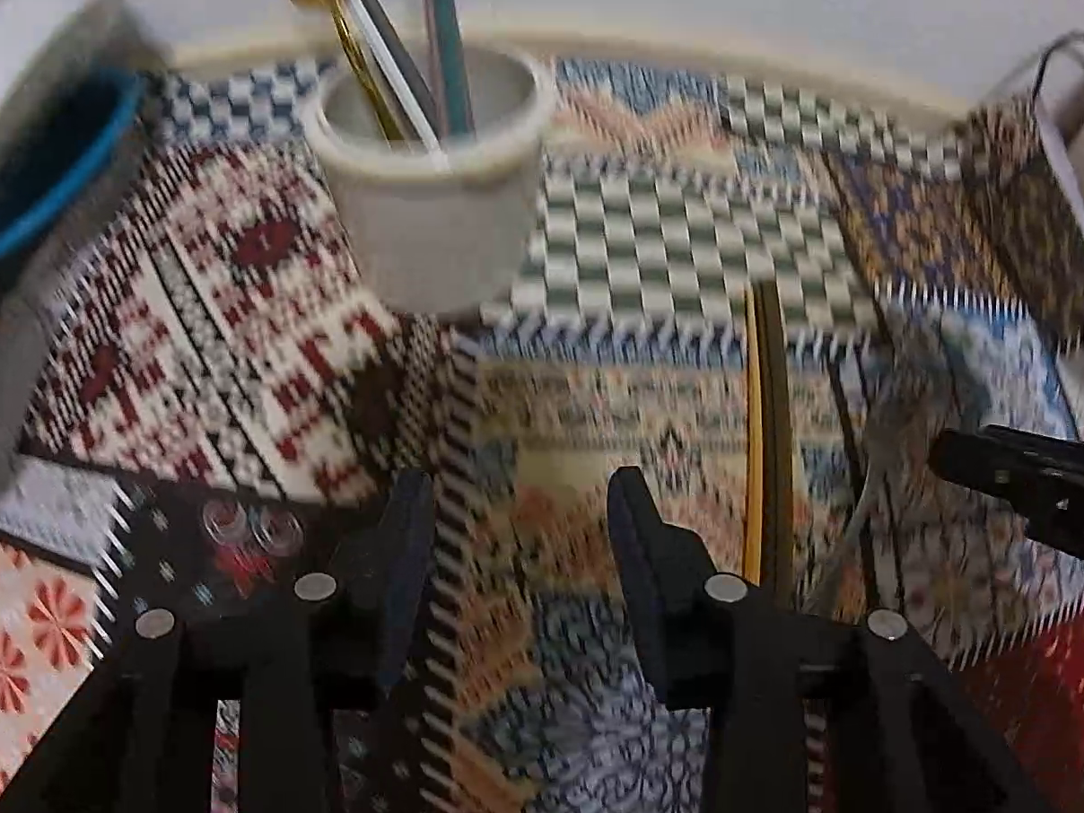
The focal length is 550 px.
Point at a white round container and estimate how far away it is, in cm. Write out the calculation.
Position in the image: (439, 234)
Edge pixels: (333, 197), (539, 169)
Size in the image = √((539 - 333)² + (197 - 169)²) = 208 px
True size ≈ 7.4 cm
Distance from the camera = focal length × true size / size in the image = 550 × 7.4 / 208 = 19.6 cm
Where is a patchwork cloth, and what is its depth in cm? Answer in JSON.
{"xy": [523, 785], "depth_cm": 14.3}
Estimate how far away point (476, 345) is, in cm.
23.4
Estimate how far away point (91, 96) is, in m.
0.259
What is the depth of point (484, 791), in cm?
14.1
